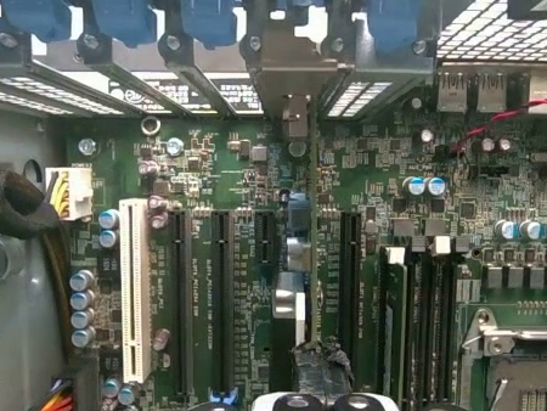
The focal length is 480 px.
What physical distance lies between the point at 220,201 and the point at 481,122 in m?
0.131

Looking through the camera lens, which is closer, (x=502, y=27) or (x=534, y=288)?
(x=502, y=27)

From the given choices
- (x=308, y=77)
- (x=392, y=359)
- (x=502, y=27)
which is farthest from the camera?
(x=392, y=359)

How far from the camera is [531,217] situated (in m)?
0.228

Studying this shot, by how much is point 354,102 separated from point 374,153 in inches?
2.35

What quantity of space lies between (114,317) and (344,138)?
142mm

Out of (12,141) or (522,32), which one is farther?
(12,141)

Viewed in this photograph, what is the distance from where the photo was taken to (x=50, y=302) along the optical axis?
23.2 cm

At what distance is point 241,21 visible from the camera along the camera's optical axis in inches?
4.66

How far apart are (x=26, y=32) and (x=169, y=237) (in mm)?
126

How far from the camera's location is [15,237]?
17.9 cm

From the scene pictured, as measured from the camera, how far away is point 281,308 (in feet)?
0.532

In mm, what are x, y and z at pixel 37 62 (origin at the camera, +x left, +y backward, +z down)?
(62, -128, -37)

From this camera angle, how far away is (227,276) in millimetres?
232

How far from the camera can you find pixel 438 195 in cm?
22.8

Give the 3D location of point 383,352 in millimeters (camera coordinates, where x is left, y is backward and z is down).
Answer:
(-54, -231, 72)

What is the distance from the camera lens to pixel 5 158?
19.7cm

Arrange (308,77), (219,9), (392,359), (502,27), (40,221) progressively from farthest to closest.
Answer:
1. (392,359)
2. (40,221)
3. (502,27)
4. (308,77)
5. (219,9)

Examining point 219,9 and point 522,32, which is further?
point 522,32

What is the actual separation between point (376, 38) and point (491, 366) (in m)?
0.188

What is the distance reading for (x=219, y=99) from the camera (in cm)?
18.0

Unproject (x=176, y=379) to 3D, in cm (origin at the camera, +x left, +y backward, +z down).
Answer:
(4.7, -23.5, 8.6)

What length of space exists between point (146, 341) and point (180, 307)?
22 mm
